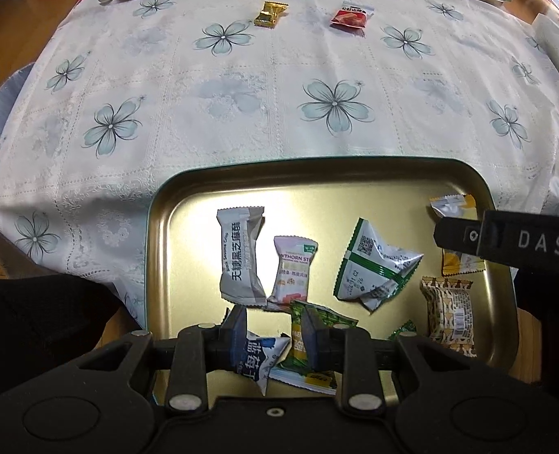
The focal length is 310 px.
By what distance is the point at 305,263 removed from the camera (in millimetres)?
236

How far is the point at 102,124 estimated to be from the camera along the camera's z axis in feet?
0.98

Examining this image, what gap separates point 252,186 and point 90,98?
260 mm

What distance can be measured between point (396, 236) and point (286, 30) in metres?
0.30

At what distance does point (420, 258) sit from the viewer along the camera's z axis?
8.99 inches

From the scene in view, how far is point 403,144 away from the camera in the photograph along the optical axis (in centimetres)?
29.1

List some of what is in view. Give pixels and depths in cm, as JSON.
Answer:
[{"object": "red packet", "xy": [351, 16], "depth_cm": 34.3}, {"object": "gold tray", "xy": [314, 179], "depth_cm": 26.8}, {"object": "grey packet", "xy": [239, 256], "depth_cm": 22.9}, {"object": "green-and-white packet", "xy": [376, 265], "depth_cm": 21.8}, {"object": "gold candy", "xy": [269, 14], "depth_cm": 33.6}]

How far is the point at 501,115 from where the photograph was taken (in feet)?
1.02

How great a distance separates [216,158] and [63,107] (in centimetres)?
25.0

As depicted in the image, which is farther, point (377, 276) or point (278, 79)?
point (278, 79)

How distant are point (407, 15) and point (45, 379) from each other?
1.833 ft

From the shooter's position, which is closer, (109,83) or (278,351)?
(278,351)

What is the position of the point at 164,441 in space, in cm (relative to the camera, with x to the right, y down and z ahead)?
(-2.2, 4.1, 4.5)

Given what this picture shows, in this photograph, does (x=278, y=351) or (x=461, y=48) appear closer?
(x=278, y=351)

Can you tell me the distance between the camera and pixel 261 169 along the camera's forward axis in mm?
252

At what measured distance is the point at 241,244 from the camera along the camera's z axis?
232 millimetres

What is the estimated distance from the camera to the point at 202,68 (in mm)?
321

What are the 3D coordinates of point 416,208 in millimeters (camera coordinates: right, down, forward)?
(128, -19, 264)
